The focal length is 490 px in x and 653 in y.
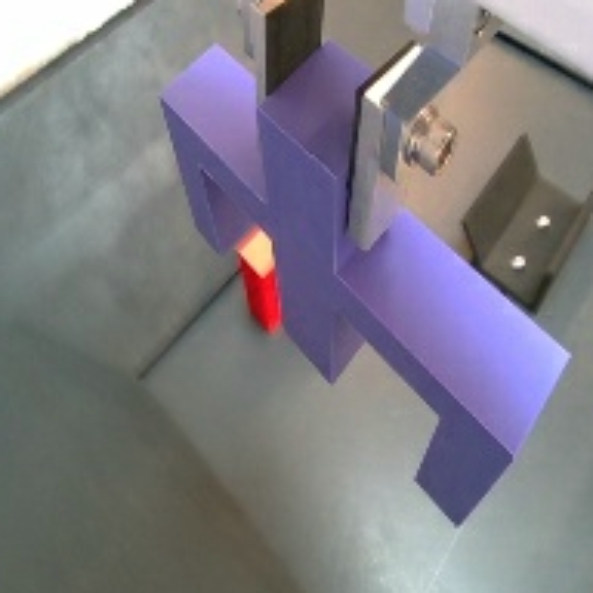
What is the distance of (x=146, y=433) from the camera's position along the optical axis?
37.5 centimetres

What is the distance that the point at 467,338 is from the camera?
6.16 inches

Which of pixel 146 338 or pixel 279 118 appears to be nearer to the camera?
pixel 279 118

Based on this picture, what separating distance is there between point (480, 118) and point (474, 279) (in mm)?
448

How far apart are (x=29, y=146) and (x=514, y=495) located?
43.7 cm

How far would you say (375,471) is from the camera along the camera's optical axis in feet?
1.276

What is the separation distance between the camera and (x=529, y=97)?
0.570 meters

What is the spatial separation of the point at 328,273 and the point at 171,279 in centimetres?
29.8

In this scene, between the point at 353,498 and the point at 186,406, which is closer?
the point at 353,498

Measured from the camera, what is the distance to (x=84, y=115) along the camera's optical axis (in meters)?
0.405

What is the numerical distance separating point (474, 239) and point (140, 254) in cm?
30.6

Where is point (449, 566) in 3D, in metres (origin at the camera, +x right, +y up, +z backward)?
(0.111, -0.147, -0.356)

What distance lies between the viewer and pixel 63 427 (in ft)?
1.084

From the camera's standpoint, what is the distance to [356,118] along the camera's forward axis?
0.128 meters

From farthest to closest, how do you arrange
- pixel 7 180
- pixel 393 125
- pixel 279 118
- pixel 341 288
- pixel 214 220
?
pixel 7 180 > pixel 214 220 > pixel 341 288 > pixel 279 118 > pixel 393 125

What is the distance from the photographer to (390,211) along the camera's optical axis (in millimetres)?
149

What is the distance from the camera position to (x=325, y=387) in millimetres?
422

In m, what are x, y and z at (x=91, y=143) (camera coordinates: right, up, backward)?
(-0.176, 0.098, -0.408)

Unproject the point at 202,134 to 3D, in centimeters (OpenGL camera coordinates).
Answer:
(-3.9, 5.1, -19.9)

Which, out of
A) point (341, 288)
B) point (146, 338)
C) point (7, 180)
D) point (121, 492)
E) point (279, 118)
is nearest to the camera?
point (279, 118)

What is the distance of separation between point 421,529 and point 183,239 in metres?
0.274

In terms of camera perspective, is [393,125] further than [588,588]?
No

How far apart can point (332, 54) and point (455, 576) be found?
306mm
